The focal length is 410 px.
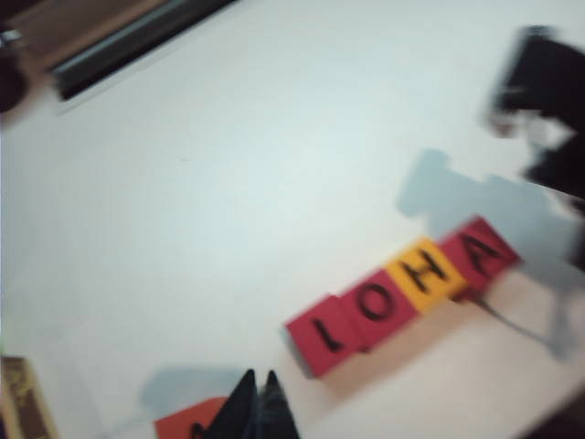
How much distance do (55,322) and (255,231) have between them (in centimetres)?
23.0

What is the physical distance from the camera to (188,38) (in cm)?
55.7

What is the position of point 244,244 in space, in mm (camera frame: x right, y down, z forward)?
(-60, 26, 446)

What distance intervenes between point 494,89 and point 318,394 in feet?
1.256

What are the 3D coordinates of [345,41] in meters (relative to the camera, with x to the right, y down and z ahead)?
(0.057, -0.225, 0.525)

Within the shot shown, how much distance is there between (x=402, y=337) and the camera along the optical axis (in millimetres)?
394

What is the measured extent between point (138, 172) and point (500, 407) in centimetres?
44.7

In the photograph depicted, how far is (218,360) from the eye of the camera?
406 mm

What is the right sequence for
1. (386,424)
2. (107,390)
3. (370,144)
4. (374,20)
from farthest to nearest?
(374,20), (370,144), (107,390), (386,424)

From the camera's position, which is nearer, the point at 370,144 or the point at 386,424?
the point at 386,424

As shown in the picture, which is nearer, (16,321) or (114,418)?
(114,418)

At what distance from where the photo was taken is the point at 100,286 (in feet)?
1.468

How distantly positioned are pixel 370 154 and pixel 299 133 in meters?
0.087

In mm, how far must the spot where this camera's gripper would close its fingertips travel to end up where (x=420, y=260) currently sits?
296

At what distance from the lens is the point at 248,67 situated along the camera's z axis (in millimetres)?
529

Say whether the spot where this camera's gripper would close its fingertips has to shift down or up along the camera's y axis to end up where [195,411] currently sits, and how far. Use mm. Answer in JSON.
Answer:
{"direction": "down", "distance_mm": 118}

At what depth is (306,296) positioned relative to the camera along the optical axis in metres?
0.418

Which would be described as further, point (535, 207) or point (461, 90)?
point (461, 90)

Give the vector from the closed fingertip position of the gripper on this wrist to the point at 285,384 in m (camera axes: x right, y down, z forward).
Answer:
(-0.005, 0.116, 0.296)

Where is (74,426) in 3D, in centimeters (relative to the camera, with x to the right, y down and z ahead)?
(-21.6, 19.7, 39.8)

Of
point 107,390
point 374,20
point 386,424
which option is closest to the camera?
point 386,424

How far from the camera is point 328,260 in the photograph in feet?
1.408

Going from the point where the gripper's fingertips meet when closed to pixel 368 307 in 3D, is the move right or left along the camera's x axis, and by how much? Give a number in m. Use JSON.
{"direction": "right", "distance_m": 0.068}

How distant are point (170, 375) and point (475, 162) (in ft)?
1.257

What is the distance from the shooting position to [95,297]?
0.444 metres

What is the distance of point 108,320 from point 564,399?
43.8cm

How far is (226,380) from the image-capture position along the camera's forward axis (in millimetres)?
399
